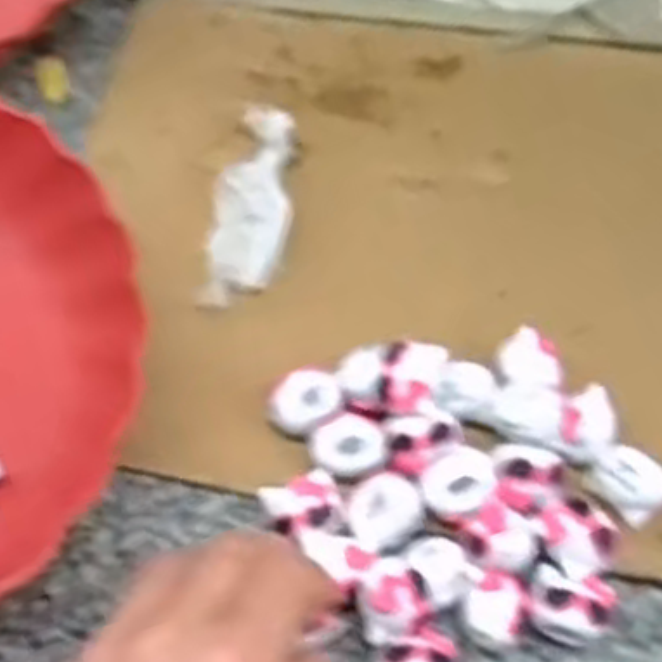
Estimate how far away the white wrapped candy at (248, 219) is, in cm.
49.7
